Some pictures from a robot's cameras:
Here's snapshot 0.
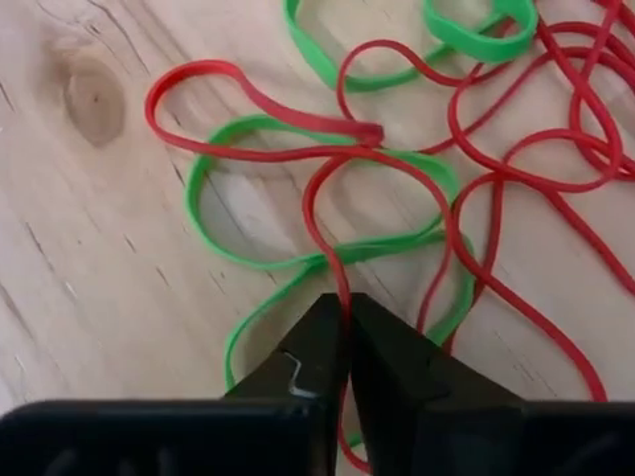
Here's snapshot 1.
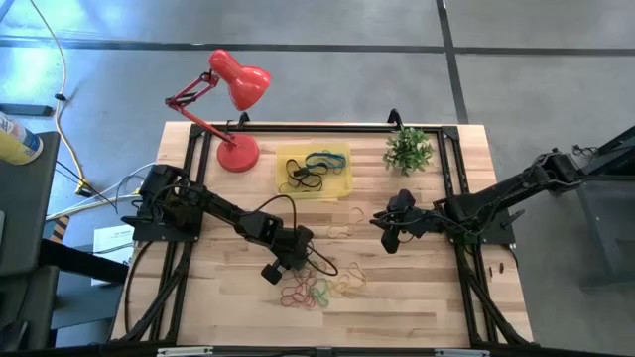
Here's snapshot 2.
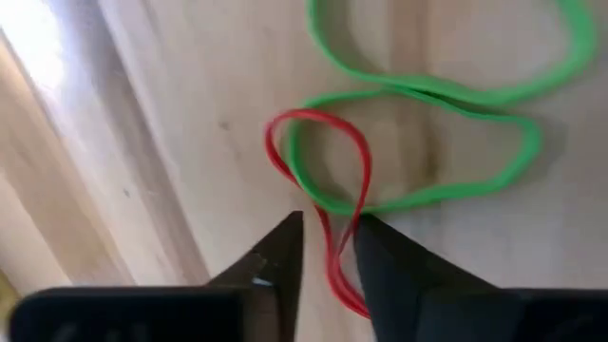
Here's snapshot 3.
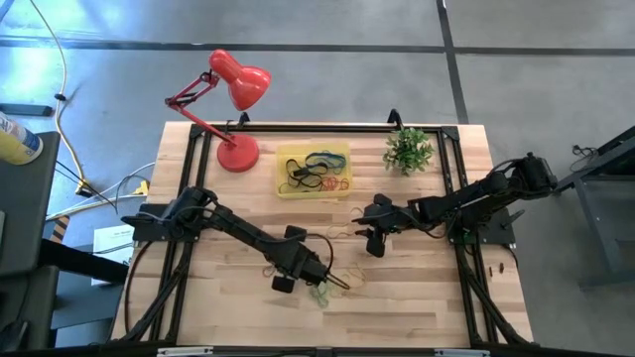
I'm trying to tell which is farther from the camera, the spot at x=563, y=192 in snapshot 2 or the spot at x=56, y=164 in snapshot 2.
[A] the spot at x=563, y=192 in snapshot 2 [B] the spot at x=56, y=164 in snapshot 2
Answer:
B
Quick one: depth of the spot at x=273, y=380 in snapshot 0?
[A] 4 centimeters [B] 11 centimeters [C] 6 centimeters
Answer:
C
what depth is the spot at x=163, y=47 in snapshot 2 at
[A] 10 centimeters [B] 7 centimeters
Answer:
A
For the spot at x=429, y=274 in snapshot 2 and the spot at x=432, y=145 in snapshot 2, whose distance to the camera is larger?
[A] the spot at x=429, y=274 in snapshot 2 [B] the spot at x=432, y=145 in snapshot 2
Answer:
B
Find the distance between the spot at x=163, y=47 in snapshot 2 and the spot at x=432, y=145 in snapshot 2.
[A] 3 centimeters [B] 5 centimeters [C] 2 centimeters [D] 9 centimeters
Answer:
D
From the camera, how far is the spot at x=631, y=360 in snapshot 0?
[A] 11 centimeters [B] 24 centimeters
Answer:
A
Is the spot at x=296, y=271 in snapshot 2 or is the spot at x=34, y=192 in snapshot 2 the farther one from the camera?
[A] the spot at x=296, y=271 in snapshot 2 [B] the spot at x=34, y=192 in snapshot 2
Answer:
B
